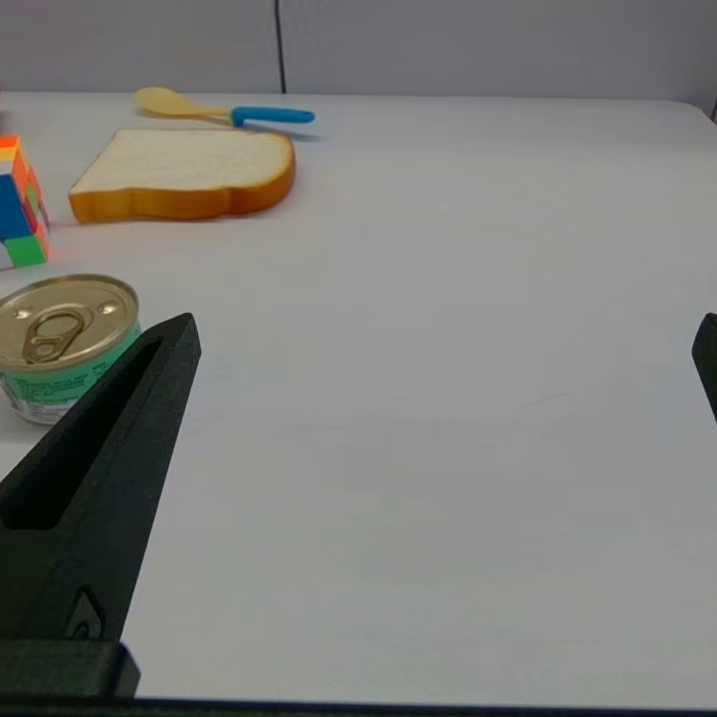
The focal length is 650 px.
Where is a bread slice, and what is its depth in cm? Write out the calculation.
Pixel: (168, 172)
Opposite edges: (81, 176), (294, 170)
Apparent span = √((294 − 81)² + (176 − 170)²) = 213 px
Physical span ≈ 15.8 cm
Distance = focal length × physical span ÷ apparent span = 650 × 15.8 ÷ 213 = 48.2 cm
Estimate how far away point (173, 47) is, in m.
0.645
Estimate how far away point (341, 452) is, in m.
0.304
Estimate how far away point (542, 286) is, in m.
0.400
